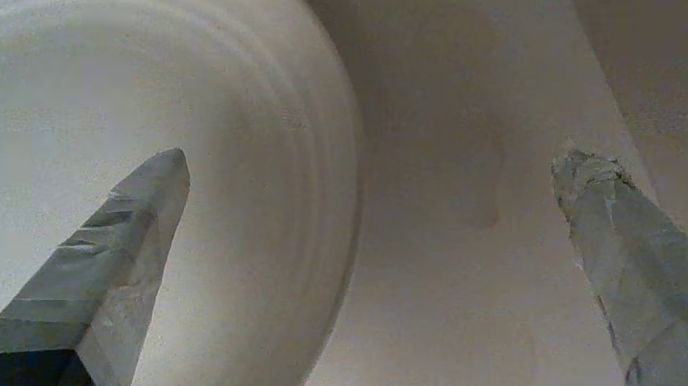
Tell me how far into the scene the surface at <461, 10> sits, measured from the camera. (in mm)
196 millimeters.
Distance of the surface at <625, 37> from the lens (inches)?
7.2 inches.
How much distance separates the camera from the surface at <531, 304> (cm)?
15.9 centimeters.
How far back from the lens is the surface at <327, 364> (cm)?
15.5 centimeters.
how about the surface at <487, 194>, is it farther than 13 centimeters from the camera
Yes.
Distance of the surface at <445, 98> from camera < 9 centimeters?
No.
